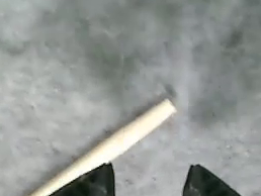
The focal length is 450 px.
* **the spot at pixel (9, 129) / the long chopstick seen at (120, 138) distance:** 0.037 m.
* **the spot at pixel (127, 112) to the spot at pixel (12, 144) straight line:** 0.040 m.
* **line length the spot at pixel (81, 65) to the spot at pixel (226, 52):** 0.043 m.
